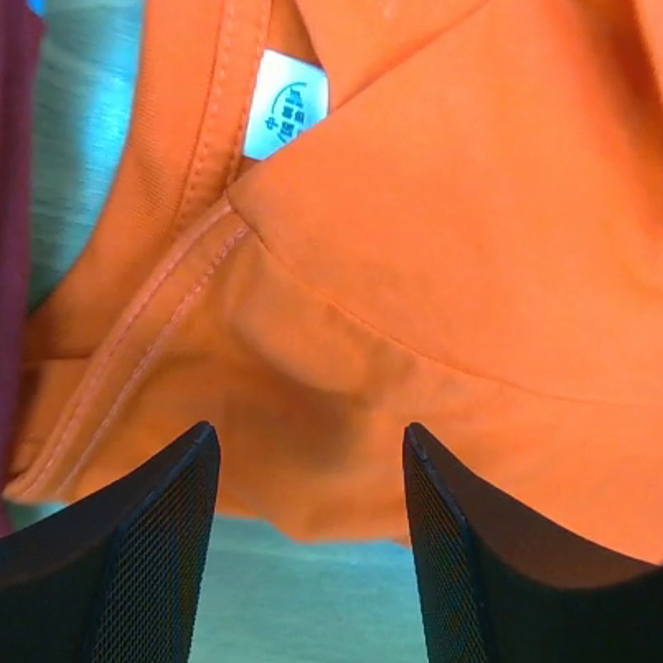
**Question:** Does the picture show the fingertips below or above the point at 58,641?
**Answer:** Above.

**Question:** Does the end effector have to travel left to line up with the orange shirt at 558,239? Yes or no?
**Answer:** no

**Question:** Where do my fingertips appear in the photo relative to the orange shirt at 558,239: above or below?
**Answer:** Below.

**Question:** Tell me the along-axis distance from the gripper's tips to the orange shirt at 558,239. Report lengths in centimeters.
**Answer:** Approx. 4.7 cm.

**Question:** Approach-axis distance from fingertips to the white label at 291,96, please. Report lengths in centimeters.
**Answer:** About 6.7 cm.

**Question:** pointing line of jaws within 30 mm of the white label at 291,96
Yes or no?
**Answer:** no

